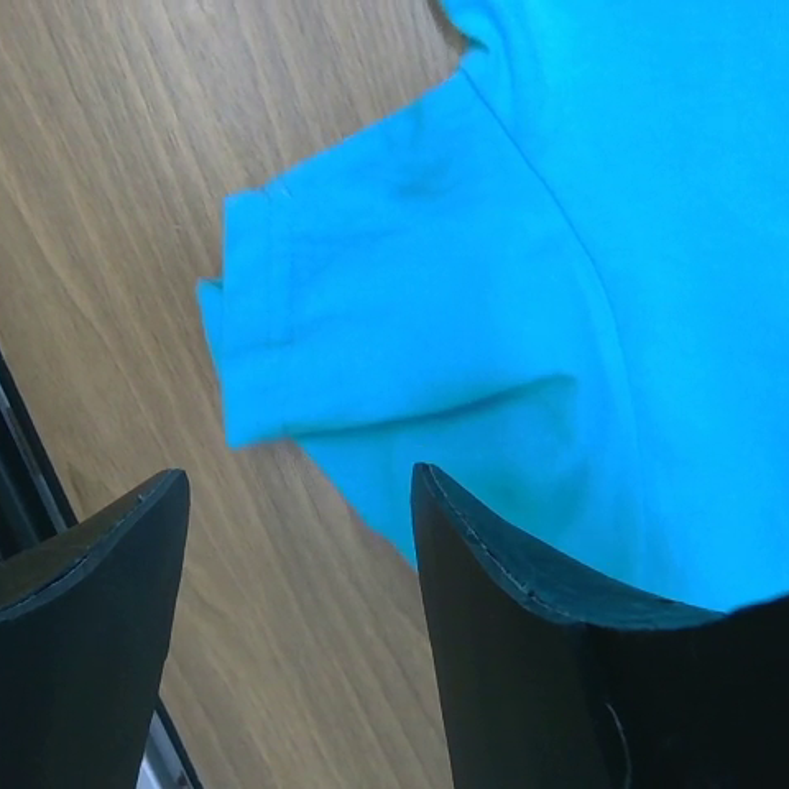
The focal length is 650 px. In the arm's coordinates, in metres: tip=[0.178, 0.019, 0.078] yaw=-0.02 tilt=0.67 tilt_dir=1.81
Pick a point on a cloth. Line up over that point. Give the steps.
Cloth: pixel (556, 286)
Going straight down, the gripper lands at: (340, 421)
Offset right in the image ≈ 0.061 m
Offset up in the image ≈ 0.041 m
Image right, in the arm's axes = (cos(yaw), sin(yaw)) = (cos(-0.02), sin(-0.02)) = (1.000, -0.020)
Image up, in the arm's axes = (-sin(yaw), cos(yaw)) = (0.020, 1.000)
Move = offset right · image right + offset up · image up = 0.061 · (1.000, -0.020) + 0.041 · (0.020, 1.000) = (0.062, 0.040) m
Goal = tip + move = (0.178, 0.019) + (0.062, 0.040) = (0.240, 0.059) m
Length of the move = √(0.062² + 0.040²) = 0.074 m
Lined up before moving (within 0.02 m)? 0.074 ≥ 0.02, so no
